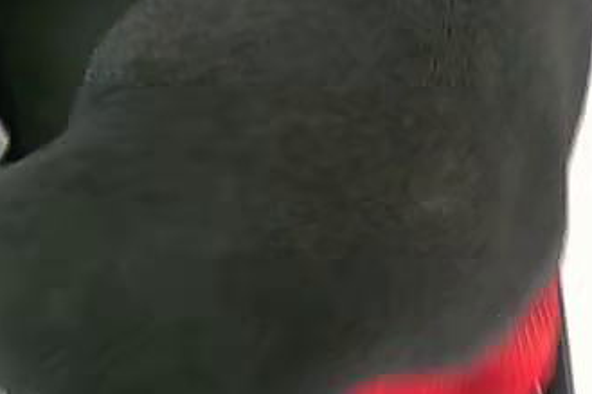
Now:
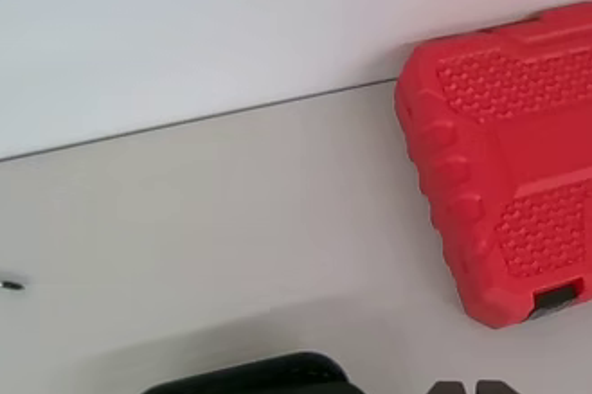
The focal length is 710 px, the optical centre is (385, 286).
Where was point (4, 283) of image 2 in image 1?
out of view
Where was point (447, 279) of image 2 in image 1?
out of view
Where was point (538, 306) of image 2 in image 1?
out of view
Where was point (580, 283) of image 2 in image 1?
out of view
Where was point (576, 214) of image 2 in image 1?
out of view
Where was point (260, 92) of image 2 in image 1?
out of view
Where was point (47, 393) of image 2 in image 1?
out of view
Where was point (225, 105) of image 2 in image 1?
out of view
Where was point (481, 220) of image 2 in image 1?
out of view
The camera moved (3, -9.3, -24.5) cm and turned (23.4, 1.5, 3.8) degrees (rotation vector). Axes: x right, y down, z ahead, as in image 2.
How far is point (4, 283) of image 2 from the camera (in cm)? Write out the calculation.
Same point in image 1: out of view, so can't triangulate
Depth by eye ≈ 46.2 cm
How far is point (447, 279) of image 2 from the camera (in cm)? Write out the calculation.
Same point in image 1: out of view, so can't triangulate
Depth by eye ≈ 49.6 cm
